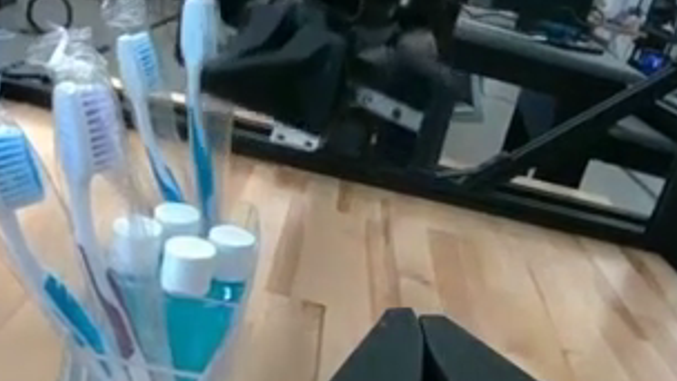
The camera is separated from point (36, 377) by 324 mm.
Along the camera's viewing axis, point (312, 81) is 385 mm out.
Measured from the camera, point (136, 375) is 241 mm away.
distance from point (41, 128) to point (36, 377) is roughly 297 mm
